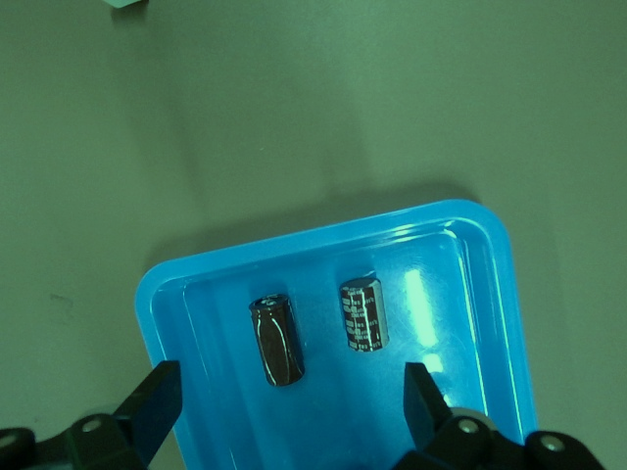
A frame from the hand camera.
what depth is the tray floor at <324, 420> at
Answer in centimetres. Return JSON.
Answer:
{"value_cm": 30.9}
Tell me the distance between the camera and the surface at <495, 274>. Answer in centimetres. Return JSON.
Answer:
{"value_cm": 24.8}
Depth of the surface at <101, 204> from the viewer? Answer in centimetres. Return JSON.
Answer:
{"value_cm": 29.4}
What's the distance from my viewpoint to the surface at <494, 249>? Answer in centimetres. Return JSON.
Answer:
{"value_cm": 24.4}
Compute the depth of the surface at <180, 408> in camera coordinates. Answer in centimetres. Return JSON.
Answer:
{"value_cm": 15.2}
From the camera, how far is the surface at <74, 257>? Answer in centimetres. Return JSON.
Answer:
{"value_cm": 30.4}
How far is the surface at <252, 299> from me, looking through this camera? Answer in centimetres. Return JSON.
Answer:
{"value_cm": 29.6}
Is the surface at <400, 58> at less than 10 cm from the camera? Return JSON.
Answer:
{"value": false}
